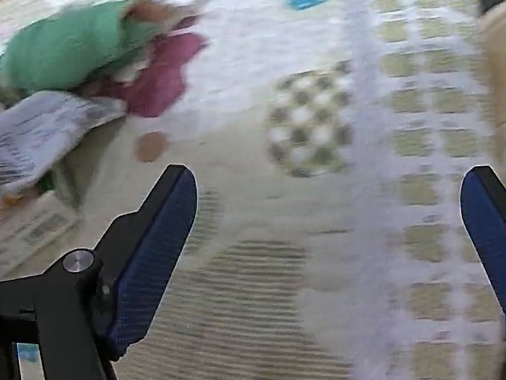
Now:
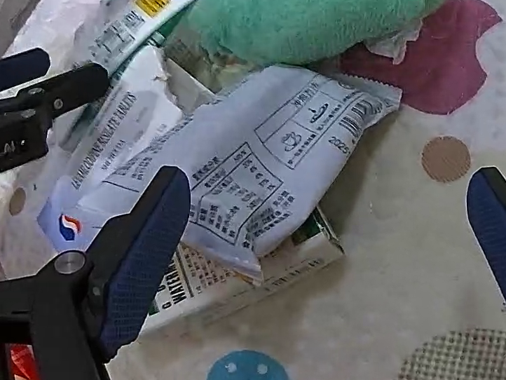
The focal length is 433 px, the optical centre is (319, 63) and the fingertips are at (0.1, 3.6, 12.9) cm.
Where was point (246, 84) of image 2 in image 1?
[19, 104]
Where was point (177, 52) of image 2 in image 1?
out of view
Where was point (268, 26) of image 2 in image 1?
[34, 62]
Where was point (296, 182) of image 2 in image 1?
[35, 158]
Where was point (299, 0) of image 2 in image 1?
[50, 42]
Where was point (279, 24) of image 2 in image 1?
[40, 61]
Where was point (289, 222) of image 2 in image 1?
[28, 182]
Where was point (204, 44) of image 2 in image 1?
[8, 82]
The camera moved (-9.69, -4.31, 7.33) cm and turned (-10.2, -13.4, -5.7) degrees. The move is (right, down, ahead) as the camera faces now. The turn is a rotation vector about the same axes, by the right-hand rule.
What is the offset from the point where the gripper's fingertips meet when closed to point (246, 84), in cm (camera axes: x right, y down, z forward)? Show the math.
In image 1: (19, 104)
Lens distortion: too large to triangulate
Estimated depth ≈ 18.9 cm
Right of the camera = (x - centre x) · depth / focal length = (246 - 319) · 18.9 / 433 = -3.2 cm
Down from the camera = (y - centre y) · depth / focal length = (84 - 63) · 18.9 / 433 = 0.9 cm
From the fingertips = (right, down, depth) - fingertips = (-3.2, 0.9, 18.9) - (0.1, 3.6, 12.9) = (-3.3, -2.7, 6.0) cm
Would the fingertips close on that exact spot? no
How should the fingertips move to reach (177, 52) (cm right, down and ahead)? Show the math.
In image 1: out of view, so can't triangulate
Estimated depth ≈ 22.7 cm
Right of the camera ≈ -7.7 cm
Down from the camera ≈ -0.6 cm
From the fingertips = (right, down, depth) - fingertips = (-7.7, -0.6, 22.7) - (0.1, 3.6, 12.9) = (-7.8, -4.2, 9.8) cm
Would the fingertips close on that exact spot? no
